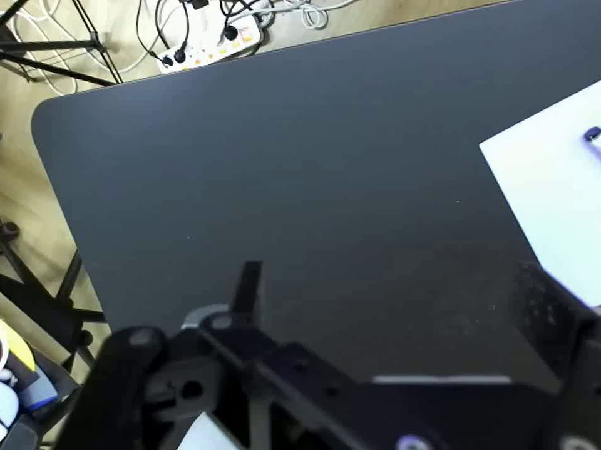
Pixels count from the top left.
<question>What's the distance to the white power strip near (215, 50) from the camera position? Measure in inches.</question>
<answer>Around 57.8 in.</answer>
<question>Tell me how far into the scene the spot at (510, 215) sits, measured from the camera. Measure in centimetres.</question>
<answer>Estimated at 55.7 cm.</answer>
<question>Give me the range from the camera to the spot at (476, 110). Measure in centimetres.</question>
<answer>It's 52.0 cm away.</answer>
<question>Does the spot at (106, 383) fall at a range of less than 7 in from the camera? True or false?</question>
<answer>True</answer>
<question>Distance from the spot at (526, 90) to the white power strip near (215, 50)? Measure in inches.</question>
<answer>roughly 46.0 in</answer>
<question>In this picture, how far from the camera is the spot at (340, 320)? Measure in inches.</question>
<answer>I'd say 26.6 in.</answer>
